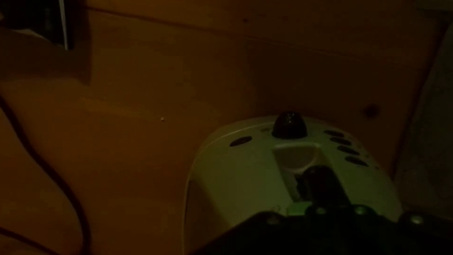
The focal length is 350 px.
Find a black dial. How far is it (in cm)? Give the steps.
Location: (289, 126)
Endpoints: (273, 125), (305, 125)
Apparent size = 305 − 273 = 32 px
Physical size ≈ 2.4 cm
Depth = focal length × physical size / apparent size = 350 × 2.4 / 32 = 26.2 cm
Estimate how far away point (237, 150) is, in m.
0.248
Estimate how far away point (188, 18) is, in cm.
27.8
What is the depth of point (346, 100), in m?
0.320
